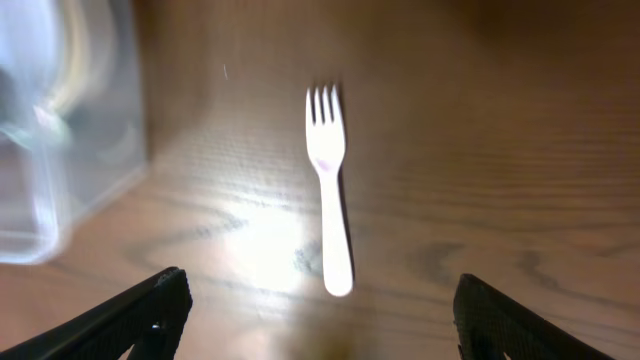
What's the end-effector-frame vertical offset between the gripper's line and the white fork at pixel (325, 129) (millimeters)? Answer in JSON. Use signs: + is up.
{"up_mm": 11}
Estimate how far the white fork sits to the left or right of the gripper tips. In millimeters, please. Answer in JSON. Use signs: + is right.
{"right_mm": 5}
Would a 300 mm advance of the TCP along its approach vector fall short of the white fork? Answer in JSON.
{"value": false}
